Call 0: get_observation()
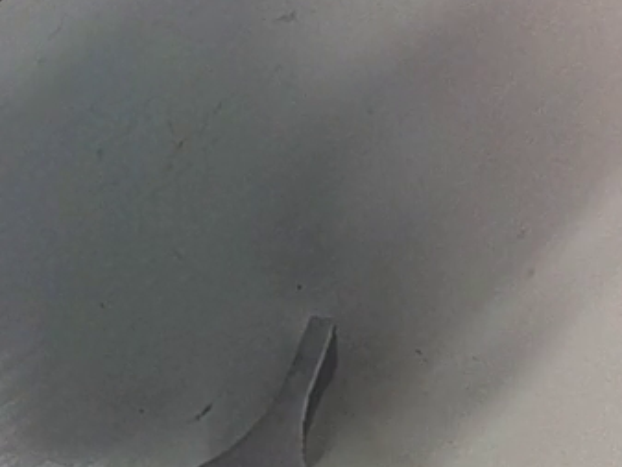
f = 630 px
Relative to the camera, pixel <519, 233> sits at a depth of 16.9 centimeters.
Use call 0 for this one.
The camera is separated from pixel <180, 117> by 14.9 centimeters.
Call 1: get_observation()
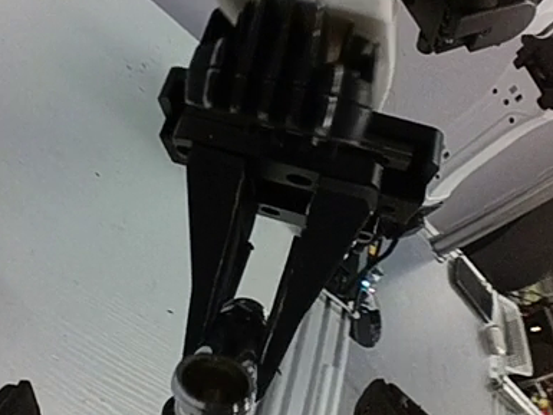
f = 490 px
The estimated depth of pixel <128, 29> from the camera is 57.3 centimeters.
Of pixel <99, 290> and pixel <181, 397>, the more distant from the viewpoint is pixel <99, 290>.
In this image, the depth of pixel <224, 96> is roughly 12.1 centimeters.
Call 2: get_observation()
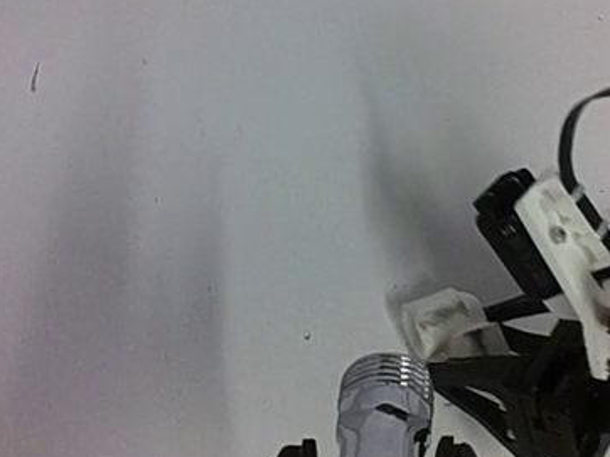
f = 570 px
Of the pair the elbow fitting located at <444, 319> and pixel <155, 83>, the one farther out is pixel <155, 83>.
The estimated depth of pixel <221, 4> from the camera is 42.0 centimeters.
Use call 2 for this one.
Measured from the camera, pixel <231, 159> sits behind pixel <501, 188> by 13.5 centimeters.
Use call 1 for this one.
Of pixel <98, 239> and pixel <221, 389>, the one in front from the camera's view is pixel <221, 389>.
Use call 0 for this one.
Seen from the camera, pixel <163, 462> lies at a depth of 14.7 centimeters.
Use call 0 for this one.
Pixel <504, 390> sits 16.8 centimeters from the camera.
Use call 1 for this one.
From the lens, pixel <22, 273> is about 34.5 centimeters away.
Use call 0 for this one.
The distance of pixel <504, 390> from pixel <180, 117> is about 11.4 centimeters.
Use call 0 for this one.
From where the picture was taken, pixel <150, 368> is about 14.7 centimeters away.
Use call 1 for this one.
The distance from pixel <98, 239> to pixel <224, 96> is 33.0 centimeters.
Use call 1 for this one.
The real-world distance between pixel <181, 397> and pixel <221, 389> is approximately 1.1 centimeters.
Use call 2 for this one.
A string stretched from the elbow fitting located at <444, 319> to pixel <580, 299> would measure 11.1 centimeters.
